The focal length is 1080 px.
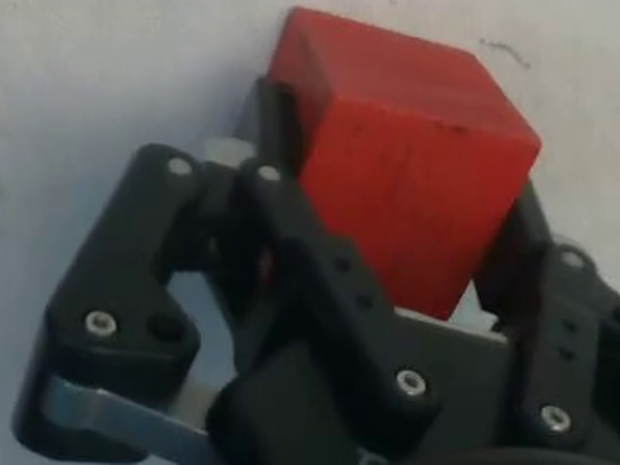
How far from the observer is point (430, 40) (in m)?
0.27

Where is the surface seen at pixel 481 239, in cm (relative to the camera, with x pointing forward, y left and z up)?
(23.1, -3.6, -0.2)

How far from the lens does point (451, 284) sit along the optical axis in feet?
0.77

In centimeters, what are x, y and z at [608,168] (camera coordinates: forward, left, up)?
(30.2, -8.1, 1.7)

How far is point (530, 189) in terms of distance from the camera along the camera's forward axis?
238 millimetres

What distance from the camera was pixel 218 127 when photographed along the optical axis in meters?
0.27

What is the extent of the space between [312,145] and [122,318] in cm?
7.4

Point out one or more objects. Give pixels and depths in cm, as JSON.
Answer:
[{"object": "cube", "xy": [408, 161], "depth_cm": 21.9}]

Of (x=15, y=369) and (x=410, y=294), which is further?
(x=15, y=369)

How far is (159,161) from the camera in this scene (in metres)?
0.20

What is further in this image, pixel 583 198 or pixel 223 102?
pixel 583 198

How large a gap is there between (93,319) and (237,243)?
0.05m

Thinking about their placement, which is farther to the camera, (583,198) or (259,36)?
(583,198)

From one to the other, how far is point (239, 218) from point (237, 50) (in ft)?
0.24

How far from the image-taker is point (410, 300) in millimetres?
236

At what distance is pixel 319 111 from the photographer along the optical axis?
21.7 cm

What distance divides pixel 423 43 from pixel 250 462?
0.502ft

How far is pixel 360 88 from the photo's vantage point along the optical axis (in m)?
0.22
